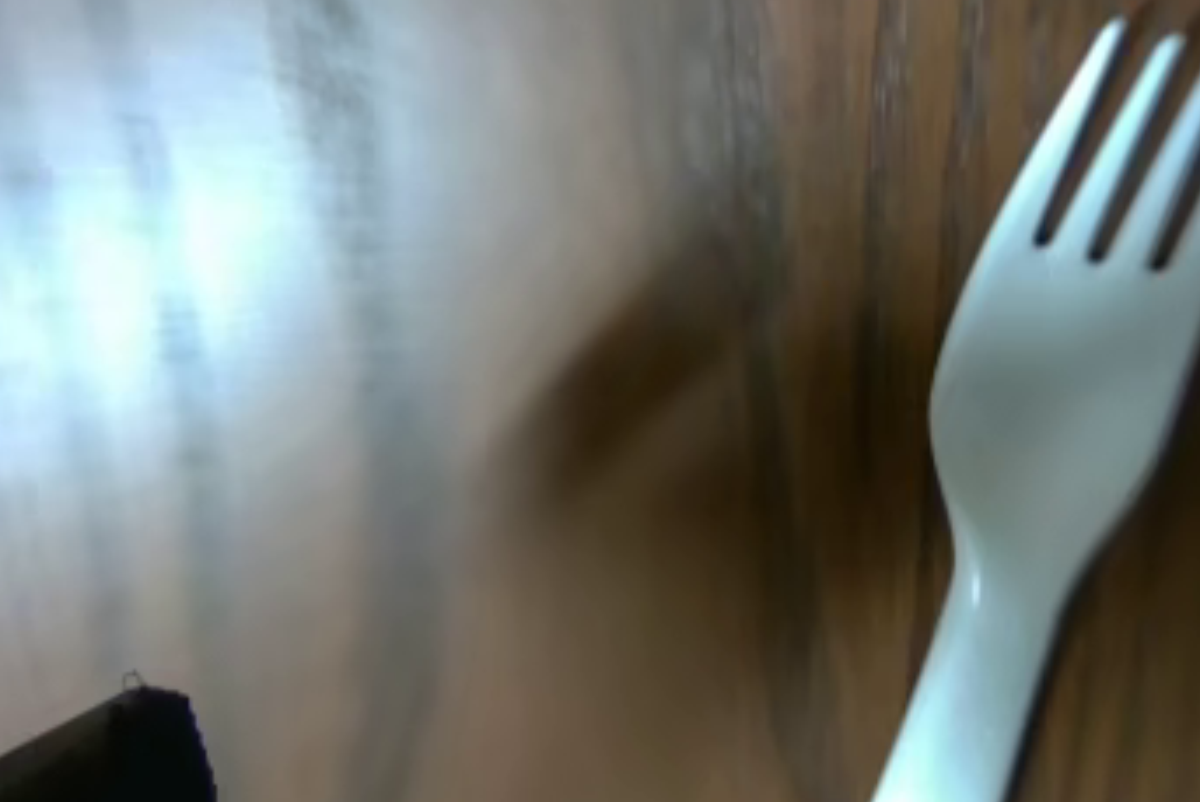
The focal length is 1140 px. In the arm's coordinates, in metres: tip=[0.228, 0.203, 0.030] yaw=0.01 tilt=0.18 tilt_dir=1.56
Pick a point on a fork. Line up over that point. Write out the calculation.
Fork: at (1072, 337)
Going straight down, the gripper lands at: (712, 542)
Offset right in the picture ≈ 0.039 m
Offset up in the picture ≈ 0.027 m
Picture right, in the arm's axes = (cos(yaw), sin(yaw)) = (cos(0.01), sin(0.01)) = (1.000, 0.010)
Picture up, in the arm's axes = (-sin(yaw), cos(yaw)) = (-0.010, 1.000)
Move = offset right * picture right + offset up * picture up = 0.039 * (1.000, 0.010) + 0.027 * (-0.010, 1.000) = (0.039, 0.027) m
New position = tip + move = (0.228, 0.203) + (0.039, 0.027) = (0.267, 0.230) m
Distance to move = sqrt(0.039^2 + 0.027^2) = 0.047 m
Lined up to begin with (within 0.02 m)? 0.047 >= 0.02, so no
